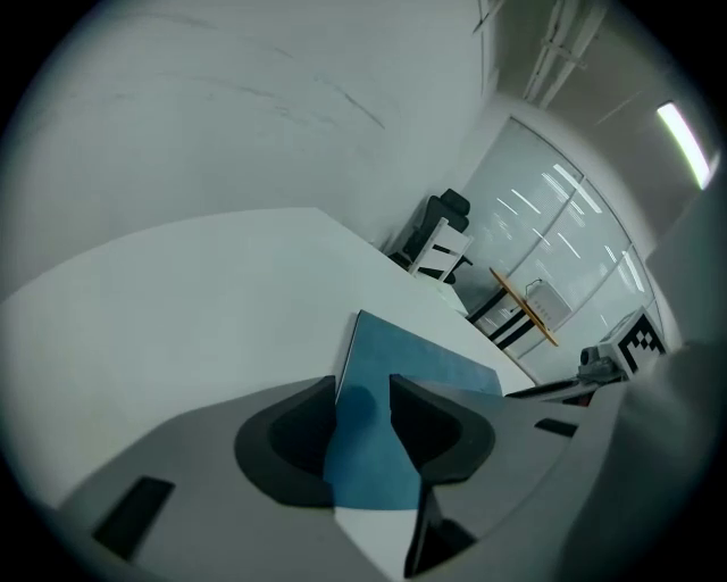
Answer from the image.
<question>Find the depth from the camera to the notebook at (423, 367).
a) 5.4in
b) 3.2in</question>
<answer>a</answer>
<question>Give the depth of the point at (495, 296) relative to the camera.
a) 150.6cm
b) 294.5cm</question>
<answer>a</answer>
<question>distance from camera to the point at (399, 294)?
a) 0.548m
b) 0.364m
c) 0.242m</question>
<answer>c</answer>
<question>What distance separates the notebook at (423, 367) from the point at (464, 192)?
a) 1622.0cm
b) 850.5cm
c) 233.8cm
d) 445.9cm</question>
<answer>c</answer>
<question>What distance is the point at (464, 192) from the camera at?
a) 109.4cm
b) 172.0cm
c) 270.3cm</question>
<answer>b</answer>
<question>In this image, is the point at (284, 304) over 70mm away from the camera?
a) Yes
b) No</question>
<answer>a</answer>
